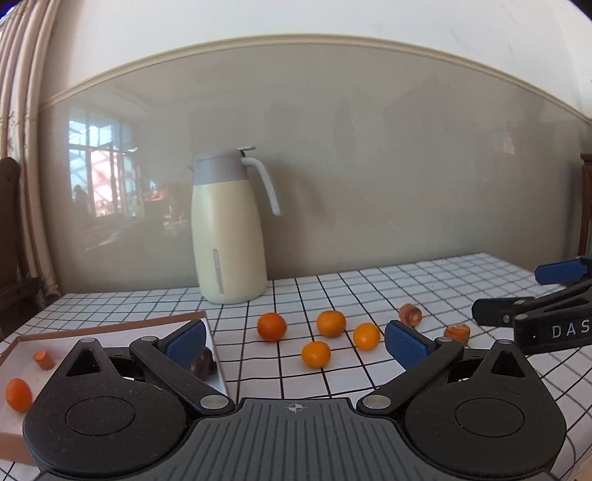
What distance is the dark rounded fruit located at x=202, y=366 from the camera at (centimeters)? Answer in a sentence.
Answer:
From the lens, the dark rounded fruit located at x=202, y=366 is about 27.0 cm away.
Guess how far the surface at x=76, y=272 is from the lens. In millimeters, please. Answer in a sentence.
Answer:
From the viewpoint of this photo, the surface at x=76, y=272 is 589 mm away.
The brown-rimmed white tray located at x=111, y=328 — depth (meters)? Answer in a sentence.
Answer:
The brown-rimmed white tray located at x=111, y=328 has a depth from the camera of 0.318 m.
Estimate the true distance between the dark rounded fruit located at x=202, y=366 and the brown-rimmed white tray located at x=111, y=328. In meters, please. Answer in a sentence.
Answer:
Measured in 3D, the distance from the dark rounded fruit located at x=202, y=366 to the brown-rimmed white tray located at x=111, y=328 is 0.167 m.
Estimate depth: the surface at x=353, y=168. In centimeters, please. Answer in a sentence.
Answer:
The range from the camera to the surface at x=353, y=168 is 59.9 cm.
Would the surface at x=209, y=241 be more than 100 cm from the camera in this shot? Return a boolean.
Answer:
false
